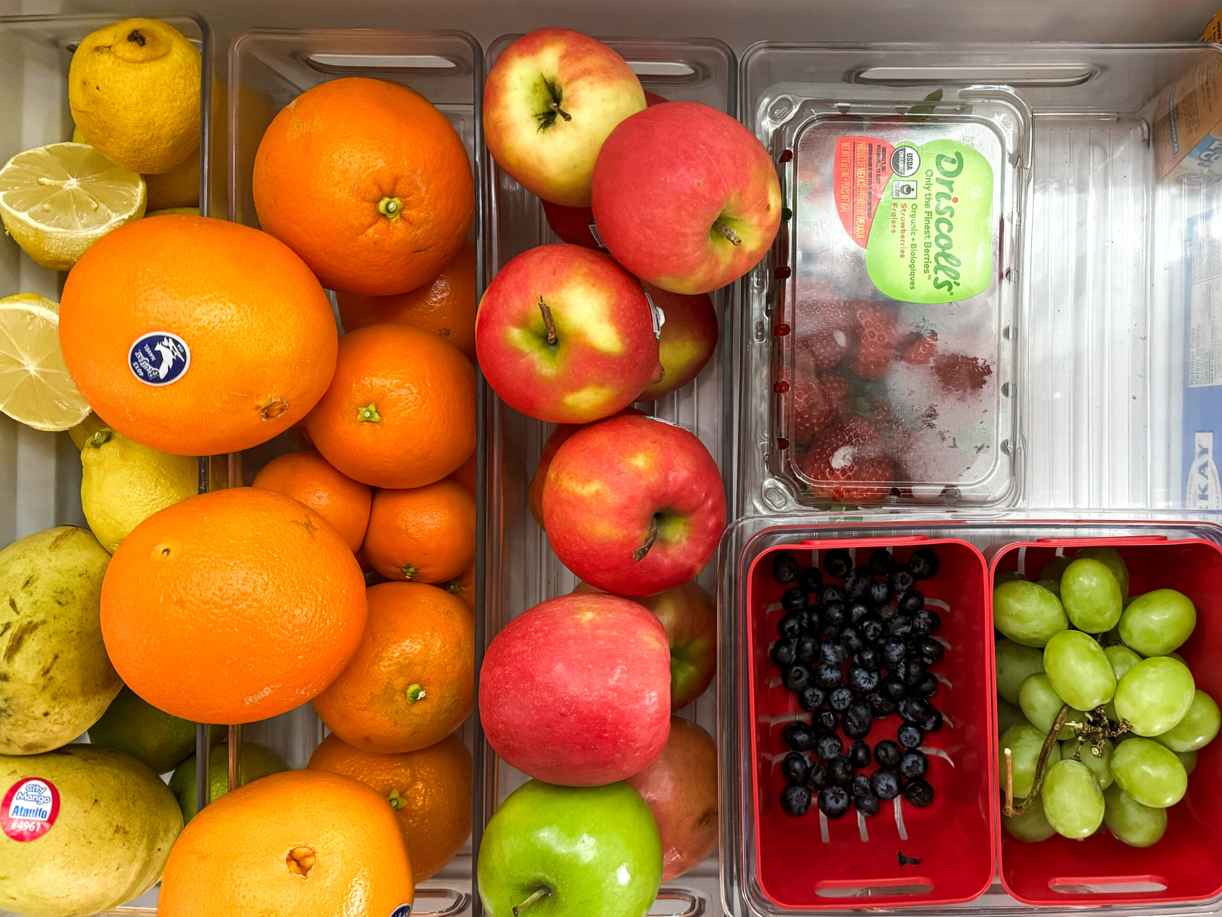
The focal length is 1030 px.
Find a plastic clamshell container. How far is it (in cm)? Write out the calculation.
Location: (895, 293)
Endpoints: (895, 501), (898, 90)
Apparent span = √((898 − 895)² + (501 − 90)²) = 411 px
Physical span ≈ 18.2 cm
Distance from the camera = focal length × physical span / apparent span = 1030 × 18.2 / 411 = 45.6 cm
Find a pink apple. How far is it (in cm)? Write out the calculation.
Location: (577, 691)
Endpoints: (491, 745), (665, 634)
Apparent span = √((665 − 491)² + (745 − 634)²) = 206 px
Physical span ≈ 7.8 cm
Distance from the camera = focal length × physical span / apparent span = 1030 × 7.8 / 206 = 39.0 cm
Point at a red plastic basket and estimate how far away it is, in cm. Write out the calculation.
Location: (882, 834)
Endpoints: (868, 904), (908, 540)
Apparent span = √((908 − 868)² + (904 − 540)²) = 366 px
Physical span ≈ 15.9 cm
Distance from the camera = focal length × physical span / apparent span = 1030 × 15.9 / 366 = 44.7 cm
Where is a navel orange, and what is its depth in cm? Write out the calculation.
Location: (197, 335)
Endpoints: (60, 306), (334, 365)
Apparent span = √((334 − 60)² + (365 − 306)²) = 280 px
Physical span ≈ 10.3 cm
Distance from the camera = focal length × physical span / apparent span = 1030 × 10.3 / 280 = 37.9 cm
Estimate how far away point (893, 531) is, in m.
0.441
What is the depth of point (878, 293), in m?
0.456
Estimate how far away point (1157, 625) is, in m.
0.432
